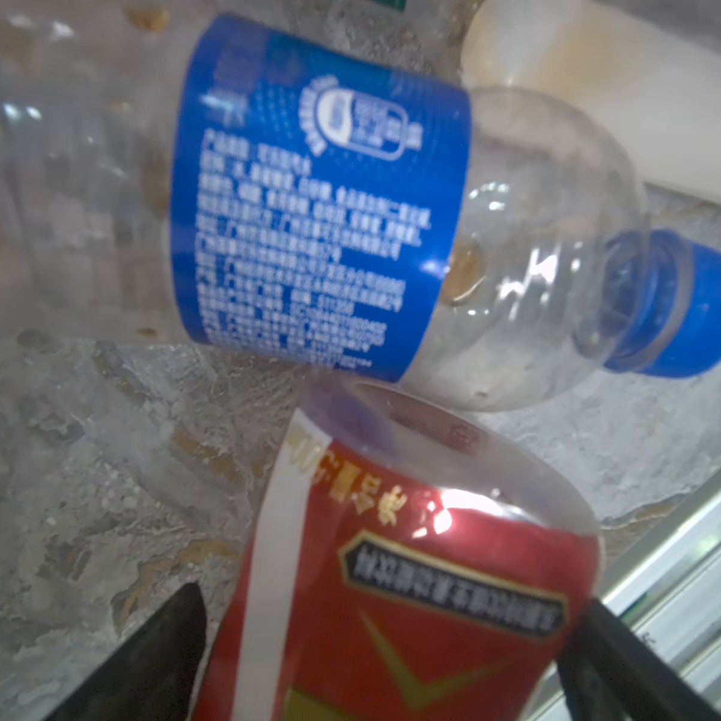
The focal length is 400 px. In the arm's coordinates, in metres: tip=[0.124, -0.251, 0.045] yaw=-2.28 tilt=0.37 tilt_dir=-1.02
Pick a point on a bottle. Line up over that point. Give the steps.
Bottle: at (182, 178)
Where the gripper would land: (366, 524)
Error right in the image ≈ -0.033 m
Error up in the image ≈ 0.081 m
Image right, in the arm's axes = (cos(yaw), sin(yaw)) = (cos(-2.28), sin(-2.28)) = (-0.651, -0.759)
Image up, in the arm's axes = (-sin(yaw), cos(yaw)) = (0.759, -0.651)
Move = error right · image right + error up · image up = -0.033 · (-0.651, -0.759) + 0.081 · (0.759, -0.651) = (0.083, -0.028) m
Goal = tip + move = (0.124, -0.251) + (0.083, -0.028) = (0.207, -0.279) m
Length of the move = √(0.083² + (-0.028)²) = 0.088 m
Lined up already (within 0.02 m)? 0.088 ≥ 0.02, so no
